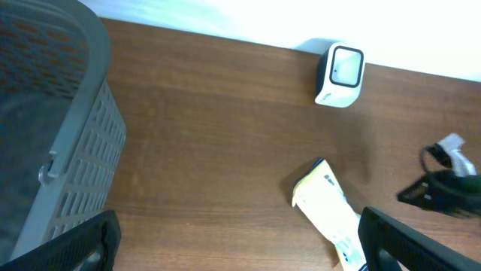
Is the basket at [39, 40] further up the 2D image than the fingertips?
yes

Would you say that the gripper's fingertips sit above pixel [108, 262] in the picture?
yes

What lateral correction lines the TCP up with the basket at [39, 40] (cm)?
left: 25.6 cm

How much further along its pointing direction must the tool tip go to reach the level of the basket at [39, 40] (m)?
0.256 m

